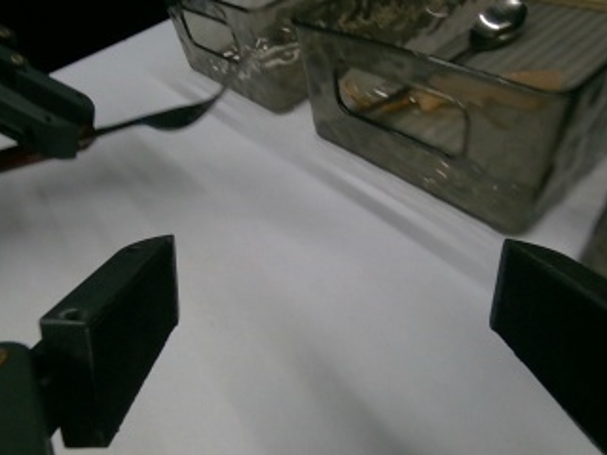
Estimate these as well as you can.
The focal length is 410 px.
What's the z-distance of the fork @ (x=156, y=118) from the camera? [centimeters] 18.6
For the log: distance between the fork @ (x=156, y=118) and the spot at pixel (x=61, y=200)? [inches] 5.8
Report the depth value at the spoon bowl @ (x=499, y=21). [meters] 0.303
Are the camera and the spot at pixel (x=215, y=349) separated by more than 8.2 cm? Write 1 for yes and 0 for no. 1
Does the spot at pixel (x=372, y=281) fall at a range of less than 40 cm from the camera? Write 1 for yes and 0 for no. 1
